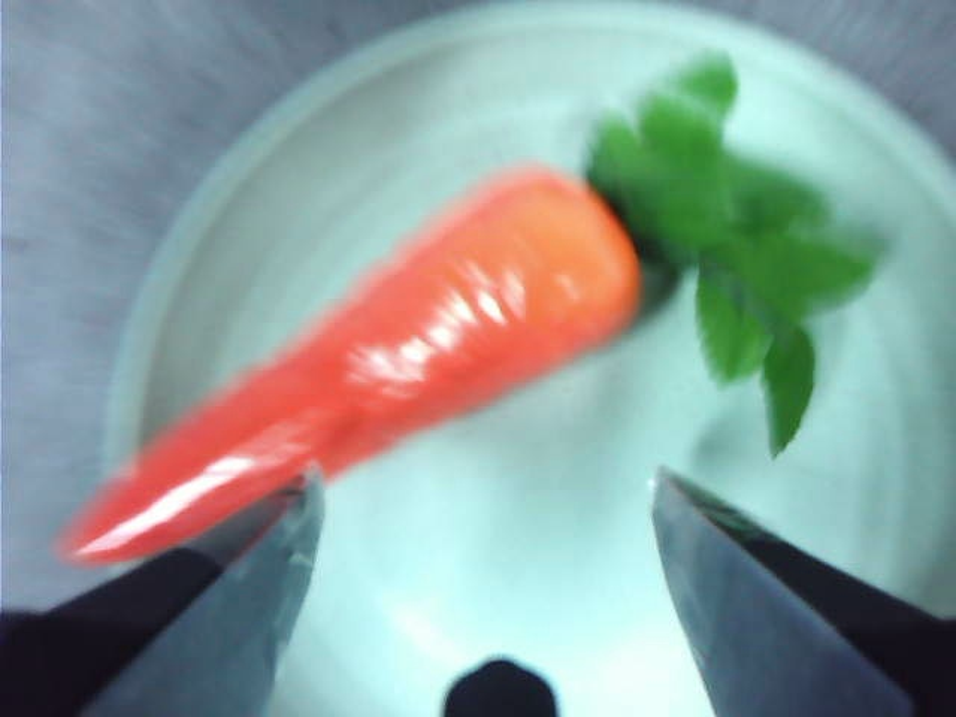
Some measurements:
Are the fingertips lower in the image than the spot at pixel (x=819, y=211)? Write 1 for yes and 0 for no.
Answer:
1.
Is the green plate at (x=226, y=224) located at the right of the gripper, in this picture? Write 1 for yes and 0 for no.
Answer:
0
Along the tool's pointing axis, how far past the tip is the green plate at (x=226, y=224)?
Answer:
Around 7.8 centimetres forward.
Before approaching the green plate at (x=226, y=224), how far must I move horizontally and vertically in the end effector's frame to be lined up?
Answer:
Move 7.5 centimetres left and 3.8 centimetres up.
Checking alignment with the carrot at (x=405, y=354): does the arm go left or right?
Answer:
It's left for the carrot at (x=405, y=354).
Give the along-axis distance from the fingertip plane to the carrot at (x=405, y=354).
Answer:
1.6 centimetres from the fingertips.
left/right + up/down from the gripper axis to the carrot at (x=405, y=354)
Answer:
Move the gripper 1.8 centimetres left and 2.2 centimetres up.
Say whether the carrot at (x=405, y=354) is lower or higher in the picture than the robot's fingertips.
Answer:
The carrot at (x=405, y=354) is higher in the picture.
